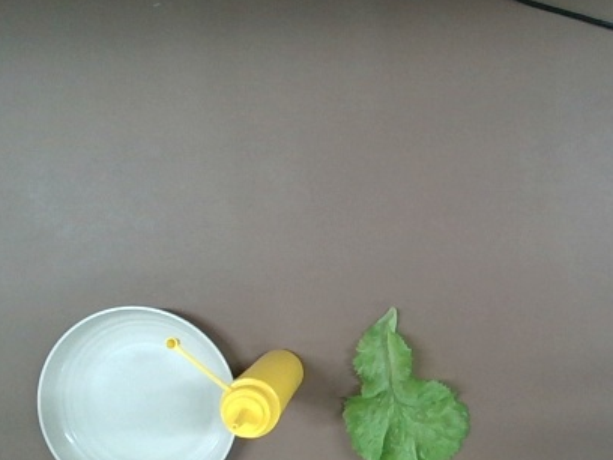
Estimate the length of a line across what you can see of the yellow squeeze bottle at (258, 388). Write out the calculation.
Real span ≈ 4.4 cm
Edges: (243, 373), (282, 412)
Span in pixels = sqrt((282 - 243)^2 + (412 - 373)^2) = 55 px
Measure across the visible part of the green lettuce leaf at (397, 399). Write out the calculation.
Real span ≈ 9.0 cm
Edges: (350, 434), (425, 380)
Span in pixels = sqrt((425 - 350)^2 + (434 - 380)^2) = 92 px
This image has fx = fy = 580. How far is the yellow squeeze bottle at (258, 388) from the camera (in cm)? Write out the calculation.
Depth = focal length * real span / span in pixels = 580 * 4.4 / 55 = 46.4 cm
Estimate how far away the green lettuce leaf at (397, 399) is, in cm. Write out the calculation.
Depth = focal length * real span / span in pixels = 580 * 9.0 / 92 = 56.7 cm
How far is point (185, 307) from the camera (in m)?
0.582
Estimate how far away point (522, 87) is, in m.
0.559
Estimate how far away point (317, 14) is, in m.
0.554
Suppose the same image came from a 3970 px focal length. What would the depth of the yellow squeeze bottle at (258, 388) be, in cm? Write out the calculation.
Depth = focal length * real span / span in pixels = 3970 * 4.4 / 55 = 317.6 cm
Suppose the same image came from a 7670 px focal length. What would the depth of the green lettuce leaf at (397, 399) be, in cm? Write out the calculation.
Depth = focal length * real span / span in pixels = 7670 * 9.0 / 92 = 750.3 cm
